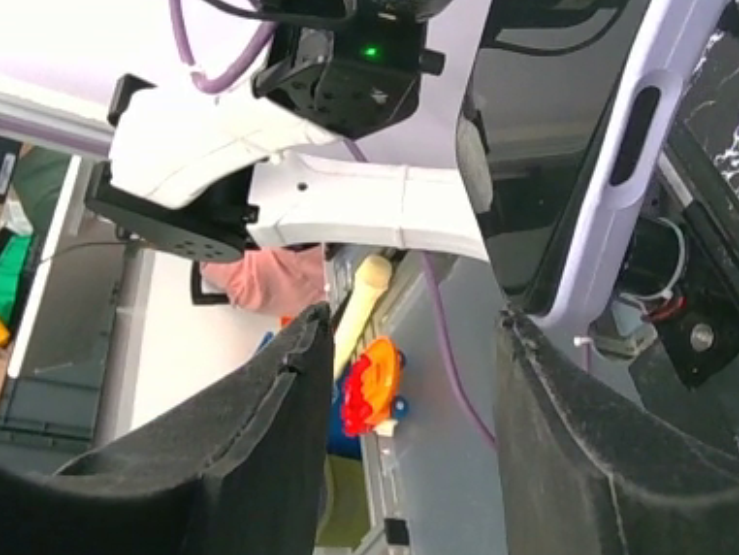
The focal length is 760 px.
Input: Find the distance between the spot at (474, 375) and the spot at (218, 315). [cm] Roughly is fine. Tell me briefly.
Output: Straight line: 232 centimetres.
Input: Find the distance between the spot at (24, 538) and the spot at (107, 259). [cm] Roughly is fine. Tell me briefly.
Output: Straight line: 105 centimetres.
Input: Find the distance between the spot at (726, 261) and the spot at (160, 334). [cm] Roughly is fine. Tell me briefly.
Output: Straight line: 253 centimetres.
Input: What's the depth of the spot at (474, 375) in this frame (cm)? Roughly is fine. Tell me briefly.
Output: Roughly 82 centimetres.
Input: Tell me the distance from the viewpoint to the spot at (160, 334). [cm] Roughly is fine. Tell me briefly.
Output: It's about 284 centimetres away.
